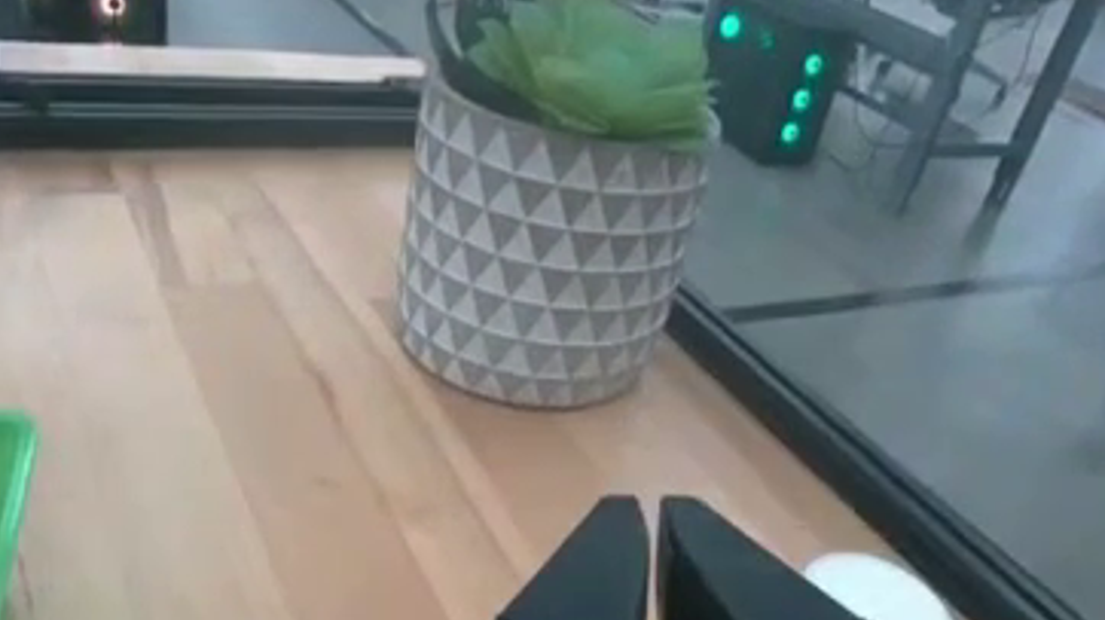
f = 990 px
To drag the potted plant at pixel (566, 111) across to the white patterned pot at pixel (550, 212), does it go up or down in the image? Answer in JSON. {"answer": "down"}
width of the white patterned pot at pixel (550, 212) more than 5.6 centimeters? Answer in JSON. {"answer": true}
